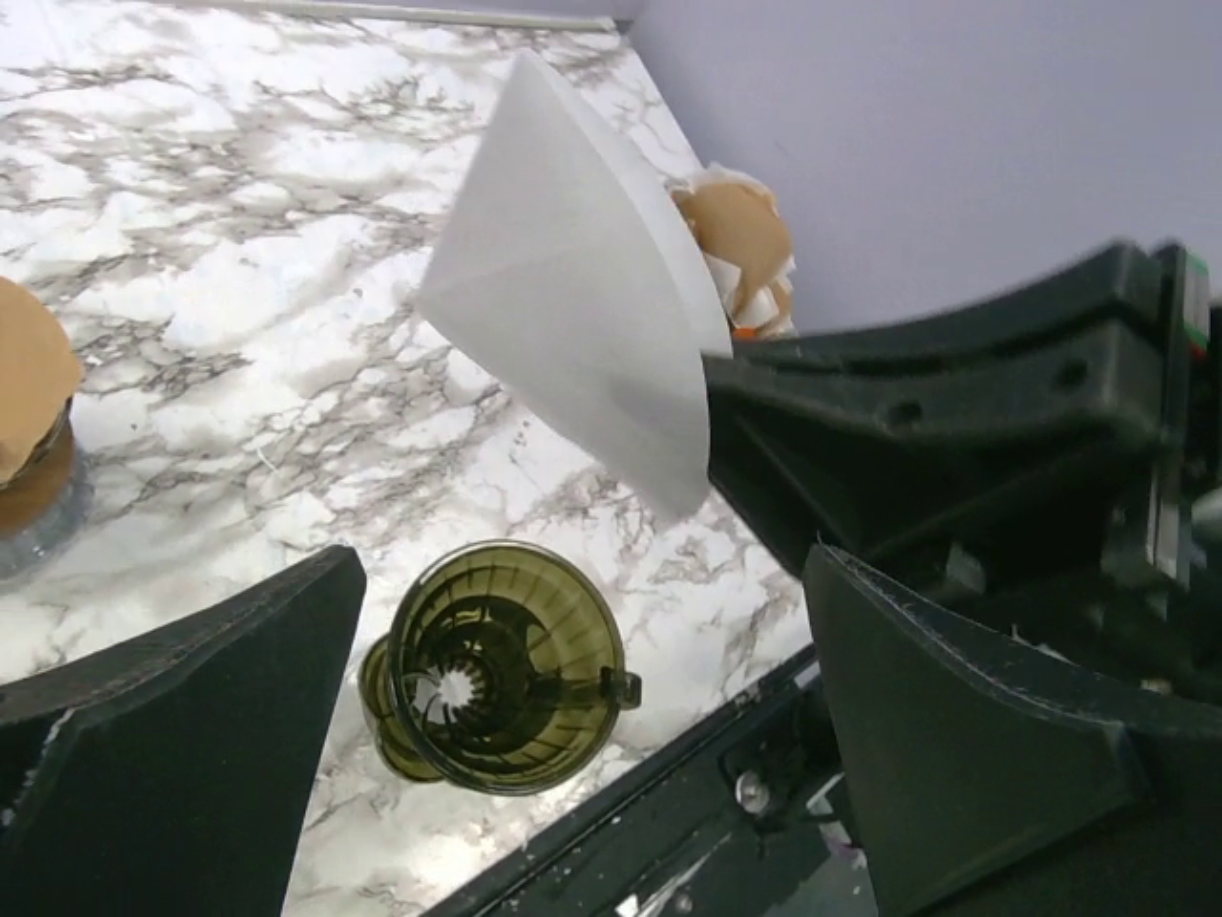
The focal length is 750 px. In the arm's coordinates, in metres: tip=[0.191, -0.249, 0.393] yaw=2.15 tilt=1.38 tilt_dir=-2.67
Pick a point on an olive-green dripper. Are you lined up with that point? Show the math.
Olive-green dripper: pixel (499, 686)
Going straight down, the gripper lands at: (294, 754)
Offset right in the picture ≈ 0.072 m
Offset up in the picture ≈ 0.023 m
Picture right, in the arm's axes = (cos(yaw), sin(yaw)) = (cos(2.15), sin(2.15)) = (-0.547, 0.837)
Picture up, in the arm's axes = (-sin(yaw), cos(yaw)) = (-0.837, -0.547)
Move = offset right * picture right + offset up * picture up = 0.072 * (-0.547, 0.837) + 0.023 * (-0.837, -0.547) = (-0.059, 0.048) m
Target = tip + move = (0.191, -0.249) + (-0.059, 0.048) = (0.132, -0.201) m
Distance to move = sqrt((-0.059)^2 + 0.048^2) = 0.076 m
Lined up (within 0.02 m)? 0.076 >= 0.02, so no
